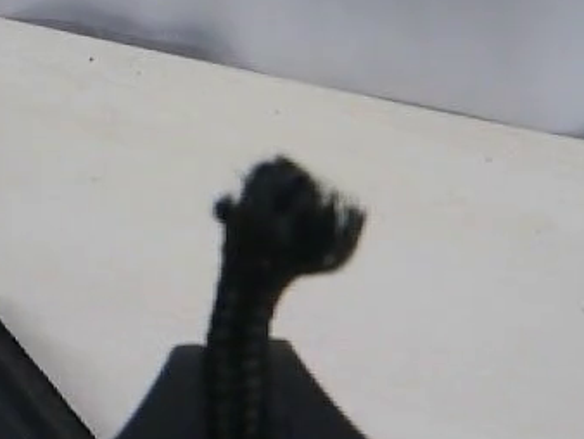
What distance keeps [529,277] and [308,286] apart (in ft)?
0.325

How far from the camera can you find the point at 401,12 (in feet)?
1.243

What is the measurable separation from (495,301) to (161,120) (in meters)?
0.177

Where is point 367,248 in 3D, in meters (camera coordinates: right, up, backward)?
(0.034, -0.013, -0.396)

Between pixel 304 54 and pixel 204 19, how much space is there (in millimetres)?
52

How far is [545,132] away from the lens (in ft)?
1.428

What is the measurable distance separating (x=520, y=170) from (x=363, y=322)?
0.367 ft

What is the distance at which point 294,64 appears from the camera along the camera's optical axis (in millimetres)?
426

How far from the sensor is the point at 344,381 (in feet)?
1.203

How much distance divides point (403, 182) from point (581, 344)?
10.4cm

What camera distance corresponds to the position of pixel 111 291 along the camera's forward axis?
373mm

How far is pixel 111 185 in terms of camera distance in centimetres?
39.7

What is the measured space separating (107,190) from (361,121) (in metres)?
0.130

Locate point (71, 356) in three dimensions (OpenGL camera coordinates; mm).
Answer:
(-94, -59, -358)

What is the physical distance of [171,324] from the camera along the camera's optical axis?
37.0 cm

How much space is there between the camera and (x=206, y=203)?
1.307ft

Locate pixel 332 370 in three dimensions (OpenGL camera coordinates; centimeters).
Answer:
(1.7, -6.4, -36.8)

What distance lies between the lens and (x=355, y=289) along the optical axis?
386 mm
